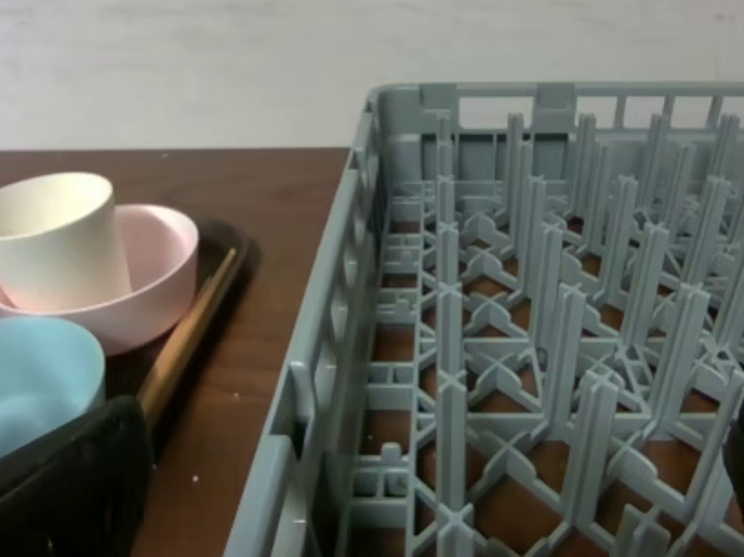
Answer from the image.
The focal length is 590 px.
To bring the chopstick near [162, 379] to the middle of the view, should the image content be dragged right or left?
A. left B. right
B
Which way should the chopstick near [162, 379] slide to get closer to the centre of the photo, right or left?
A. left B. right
B
